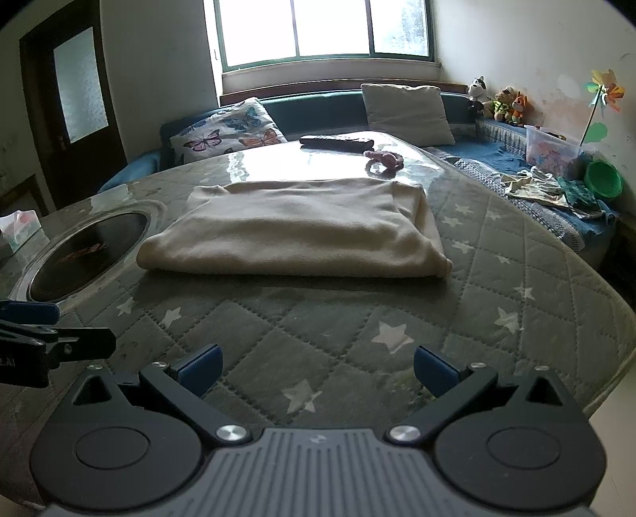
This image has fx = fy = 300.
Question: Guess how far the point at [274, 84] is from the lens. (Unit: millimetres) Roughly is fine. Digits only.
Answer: 2127

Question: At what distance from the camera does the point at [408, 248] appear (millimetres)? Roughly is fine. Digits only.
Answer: 221

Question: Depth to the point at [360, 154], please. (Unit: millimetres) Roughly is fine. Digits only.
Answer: 513

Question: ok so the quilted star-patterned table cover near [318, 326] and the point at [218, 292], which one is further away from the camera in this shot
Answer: point at [218, 292]

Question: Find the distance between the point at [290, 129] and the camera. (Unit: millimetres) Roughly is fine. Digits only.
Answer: 1731

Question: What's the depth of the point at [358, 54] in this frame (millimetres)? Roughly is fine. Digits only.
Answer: 2176

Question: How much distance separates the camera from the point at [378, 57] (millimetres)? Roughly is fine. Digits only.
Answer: 2203

